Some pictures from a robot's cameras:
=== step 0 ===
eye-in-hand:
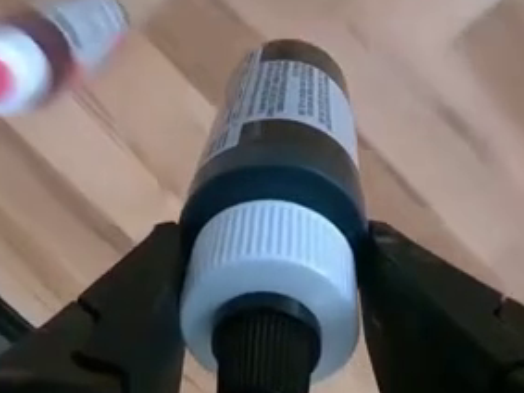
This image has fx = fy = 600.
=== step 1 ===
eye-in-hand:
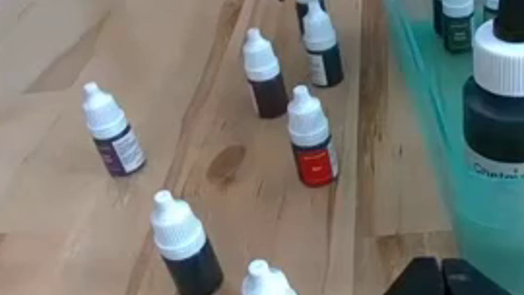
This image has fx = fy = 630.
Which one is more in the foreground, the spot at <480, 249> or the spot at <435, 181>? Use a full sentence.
The spot at <480, 249> and the spot at <435, 181> differ in depth, and the closer of them is the spot at <480, 249>.

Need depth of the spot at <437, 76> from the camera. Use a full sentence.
From where the picture was taken, the spot at <437, 76> is about 34.6 centimetres away.

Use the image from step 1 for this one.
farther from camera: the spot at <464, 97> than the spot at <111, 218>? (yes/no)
No

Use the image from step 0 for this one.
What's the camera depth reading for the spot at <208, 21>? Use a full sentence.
Relative to the camera, the spot at <208, 21> sits at a depth of 27.1 centimetres.

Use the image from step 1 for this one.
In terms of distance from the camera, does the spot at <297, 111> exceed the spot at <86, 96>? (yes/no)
No

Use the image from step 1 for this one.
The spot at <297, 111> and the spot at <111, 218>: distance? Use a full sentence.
The direct distance between the spot at <297, 111> and the spot at <111, 218> works out to 10.2 centimetres.

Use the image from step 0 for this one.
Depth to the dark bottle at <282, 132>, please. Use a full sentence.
The distance from the camera to the dark bottle at <282, 132> is 11.5 centimetres.

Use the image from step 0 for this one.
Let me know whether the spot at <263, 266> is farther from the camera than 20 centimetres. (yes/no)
No

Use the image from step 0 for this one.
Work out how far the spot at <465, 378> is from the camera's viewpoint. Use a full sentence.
The range from the camera to the spot at <465, 378> is 6.9 centimetres.

